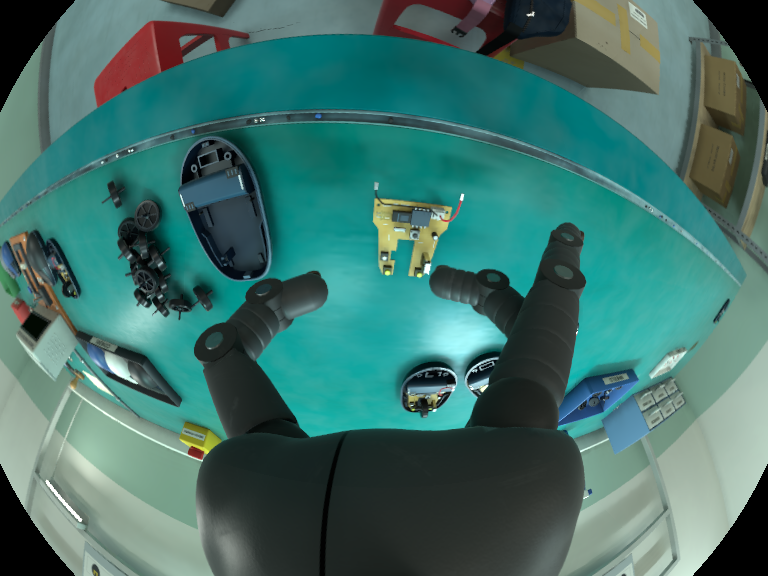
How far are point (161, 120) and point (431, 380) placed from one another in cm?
33.6

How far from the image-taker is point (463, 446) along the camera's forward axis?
3.2 cm

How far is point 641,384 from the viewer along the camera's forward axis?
17.05 inches

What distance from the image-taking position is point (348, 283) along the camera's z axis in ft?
0.621

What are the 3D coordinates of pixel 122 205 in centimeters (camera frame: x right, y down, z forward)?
(-23.1, -7.3, 13.0)

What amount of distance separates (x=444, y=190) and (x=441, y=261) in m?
0.053

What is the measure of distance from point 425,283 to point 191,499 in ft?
3.128

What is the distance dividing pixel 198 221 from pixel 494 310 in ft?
0.639

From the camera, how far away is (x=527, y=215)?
0.511 ft

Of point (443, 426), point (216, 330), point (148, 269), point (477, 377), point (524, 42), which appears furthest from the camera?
point (524, 42)

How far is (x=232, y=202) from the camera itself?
143 millimetres

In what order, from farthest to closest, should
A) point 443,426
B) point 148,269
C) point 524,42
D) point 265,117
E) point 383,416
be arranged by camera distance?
1. point 524,42
2. point 443,426
3. point 383,416
4. point 148,269
5. point 265,117

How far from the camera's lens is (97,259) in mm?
158

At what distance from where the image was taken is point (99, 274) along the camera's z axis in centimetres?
17.0

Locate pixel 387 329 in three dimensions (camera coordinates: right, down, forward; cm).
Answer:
(0.3, 3.6, 22.1)

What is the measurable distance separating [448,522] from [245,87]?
0.615 feet

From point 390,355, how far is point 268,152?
7.99 inches

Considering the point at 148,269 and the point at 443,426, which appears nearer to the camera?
the point at 148,269

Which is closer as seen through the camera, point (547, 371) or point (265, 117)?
point (547, 371)

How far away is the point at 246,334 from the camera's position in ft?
0.295

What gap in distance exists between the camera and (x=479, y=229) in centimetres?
16.3

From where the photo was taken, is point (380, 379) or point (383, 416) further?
point (383, 416)

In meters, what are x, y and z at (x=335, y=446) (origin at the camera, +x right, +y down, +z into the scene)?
(-0.008, 0.025, 0.034)
